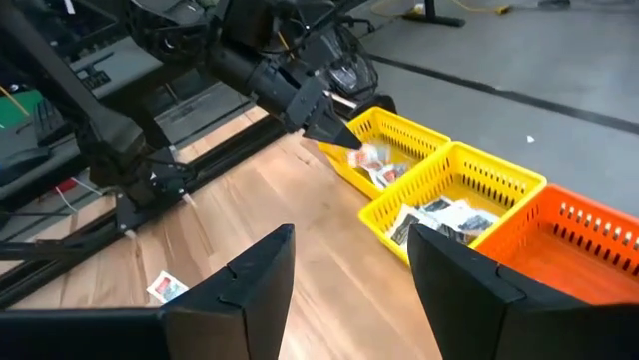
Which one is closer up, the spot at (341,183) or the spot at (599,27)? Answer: The spot at (341,183)
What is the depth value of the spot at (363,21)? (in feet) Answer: Approx. 11.4 feet
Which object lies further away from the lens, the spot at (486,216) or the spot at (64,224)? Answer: The spot at (64,224)
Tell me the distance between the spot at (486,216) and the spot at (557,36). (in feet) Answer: Approx. 8.6 feet
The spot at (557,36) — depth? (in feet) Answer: Approx. 7.3 feet
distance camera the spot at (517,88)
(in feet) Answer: Approx. 6.4 feet
